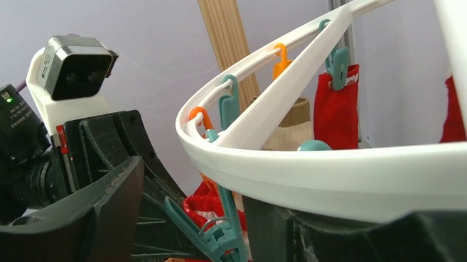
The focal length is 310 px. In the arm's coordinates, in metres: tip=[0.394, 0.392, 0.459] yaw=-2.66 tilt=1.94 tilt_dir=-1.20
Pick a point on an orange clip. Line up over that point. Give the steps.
Orange clip: pixel (198, 110)
Where the gripper would land: (189, 162)
Offset right in the picture ≈ 0.007 m
Offset up in the picture ≈ 0.043 m
Picture right, in the arm's axes = (cos(yaw), sin(yaw)) = (cos(-2.66), sin(-2.66)) = (-0.886, -0.463)
Picture up, in the arm's axes = (-sin(yaw), cos(yaw)) = (0.463, -0.886)
Move = offset right × picture right + offset up × picture up = 0.007 × (-0.886, -0.463) + 0.043 × (0.463, -0.886) = (0.014, -0.041) m
Target = tip + move = (0.394, 0.392) + (0.014, -0.041) = (0.408, 0.351) m
Distance to move = √(0.014² + (-0.041)²) = 0.043 m
Lined up before the move (within 0.02 m)? 0.043 ≥ 0.02, so no
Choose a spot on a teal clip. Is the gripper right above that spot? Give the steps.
Teal clip: pixel (229, 99)
Where the gripper would land: (189, 162)
Offset right in the picture ≈ 0.026 m
Offset up in the picture ≈ 0.056 m
Picture right, in the arm's axes = (cos(yaw), sin(yaw)) = (cos(-2.66), sin(-2.66)) = (-0.886, -0.463)
Picture up, in the arm's axes = (-sin(yaw), cos(yaw)) = (0.463, -0.886)
Move = offset right × picture right + offset up × picture up = 0.026 × (-0.886, -0.463) + 0.056 × (0.463, -0.886) = (0.003, -0.062) m
Target = tip + move = (0.394, 0.392) + (0.003, -0.062) = (0.397, 0.330) m
Distance to move = √(0.003² + (-0.062)²) = 0.062 m
Lined up (within 0.02 m)? 0.062 ≥ 0.02, so no
